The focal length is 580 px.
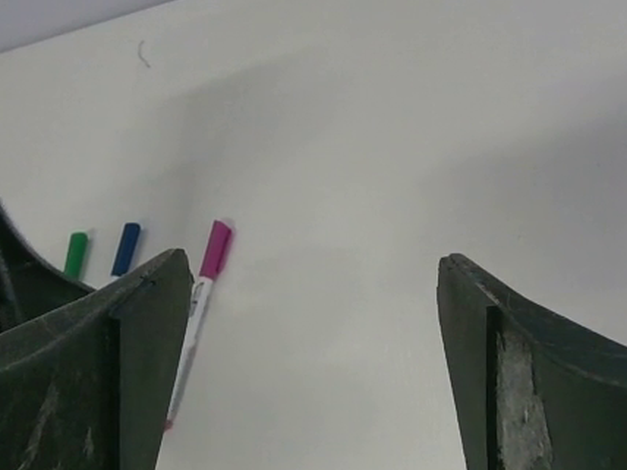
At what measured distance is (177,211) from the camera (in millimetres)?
435

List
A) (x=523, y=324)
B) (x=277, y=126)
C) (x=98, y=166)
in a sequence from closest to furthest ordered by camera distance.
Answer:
(x=523, y=324), (x=277, y=126), (x=98, y=166)

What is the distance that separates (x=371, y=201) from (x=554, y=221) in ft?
0.384

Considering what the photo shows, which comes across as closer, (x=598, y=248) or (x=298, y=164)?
(x=598, y=248)

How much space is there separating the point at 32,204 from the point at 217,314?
20.6 centimetres

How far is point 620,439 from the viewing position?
0.179 feet

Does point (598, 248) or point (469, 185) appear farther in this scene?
point (469, 185)

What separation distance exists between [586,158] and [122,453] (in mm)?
331

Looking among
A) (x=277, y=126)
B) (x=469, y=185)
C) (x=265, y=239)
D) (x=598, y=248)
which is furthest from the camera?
(x=277, y=126)

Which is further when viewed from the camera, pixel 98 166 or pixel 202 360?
pixel 98 166

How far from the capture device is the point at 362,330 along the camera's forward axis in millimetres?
358

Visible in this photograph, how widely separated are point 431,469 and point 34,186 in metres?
0.383

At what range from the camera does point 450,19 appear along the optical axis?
1.389ft

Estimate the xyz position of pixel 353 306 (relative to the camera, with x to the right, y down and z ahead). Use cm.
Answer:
(2.5, 4.5, 36.5)

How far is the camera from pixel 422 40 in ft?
1.393

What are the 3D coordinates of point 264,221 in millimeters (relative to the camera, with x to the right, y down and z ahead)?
(-34, -10, 408)

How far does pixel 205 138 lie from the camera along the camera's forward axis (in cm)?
45.3

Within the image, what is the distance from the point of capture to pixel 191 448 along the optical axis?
1.197ft

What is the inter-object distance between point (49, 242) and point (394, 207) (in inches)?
10.83

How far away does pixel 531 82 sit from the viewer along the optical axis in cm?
38.3

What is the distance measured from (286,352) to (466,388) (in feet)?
0.849

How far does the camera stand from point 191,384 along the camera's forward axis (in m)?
0.381

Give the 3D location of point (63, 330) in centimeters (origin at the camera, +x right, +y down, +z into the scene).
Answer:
(-4.0, 1.5, 9.6)
